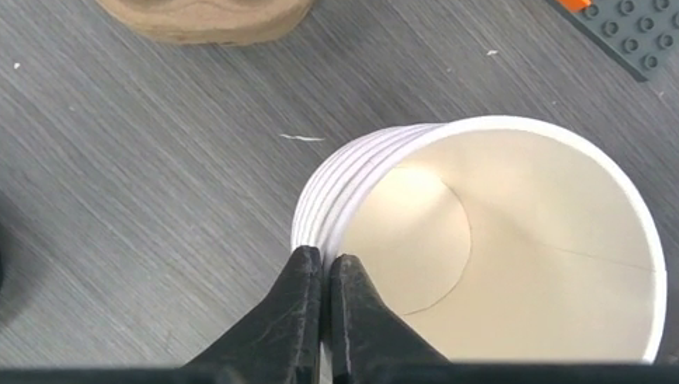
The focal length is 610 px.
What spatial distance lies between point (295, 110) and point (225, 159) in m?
0.05

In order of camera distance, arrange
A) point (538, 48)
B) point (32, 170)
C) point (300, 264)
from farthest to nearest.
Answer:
point (538, 48) > point (32, 170) > point (300, 264)

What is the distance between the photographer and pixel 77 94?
13.11 inches

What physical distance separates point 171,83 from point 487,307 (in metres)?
0.23

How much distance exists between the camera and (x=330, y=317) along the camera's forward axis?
0.10 m

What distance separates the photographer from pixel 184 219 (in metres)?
0.34

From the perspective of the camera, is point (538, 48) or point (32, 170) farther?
point (538, 48)

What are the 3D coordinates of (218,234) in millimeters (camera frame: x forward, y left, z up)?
(347, 69, -24)

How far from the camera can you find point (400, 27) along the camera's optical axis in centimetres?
35.2

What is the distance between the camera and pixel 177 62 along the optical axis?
0.34 m

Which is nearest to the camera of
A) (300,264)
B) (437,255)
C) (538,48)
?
(300,264)

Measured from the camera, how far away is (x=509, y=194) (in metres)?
0.18

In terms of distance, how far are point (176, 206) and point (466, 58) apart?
18.9 centimetres

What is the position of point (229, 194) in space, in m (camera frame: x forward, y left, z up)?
(0.347, 0.063, -0.001)

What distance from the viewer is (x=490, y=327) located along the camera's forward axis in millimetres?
188

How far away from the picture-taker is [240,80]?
13.51 inches

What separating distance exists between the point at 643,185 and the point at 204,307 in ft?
0.91

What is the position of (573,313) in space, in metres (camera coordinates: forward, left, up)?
(0.165, -0.064, -0.033)

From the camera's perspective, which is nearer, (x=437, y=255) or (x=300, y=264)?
(x=300, y=264)

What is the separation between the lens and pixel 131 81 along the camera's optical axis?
0.34 m

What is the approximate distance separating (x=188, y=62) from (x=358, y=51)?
96 millimetres

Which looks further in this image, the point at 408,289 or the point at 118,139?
the point at 118,139

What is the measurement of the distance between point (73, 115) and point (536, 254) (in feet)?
0.86
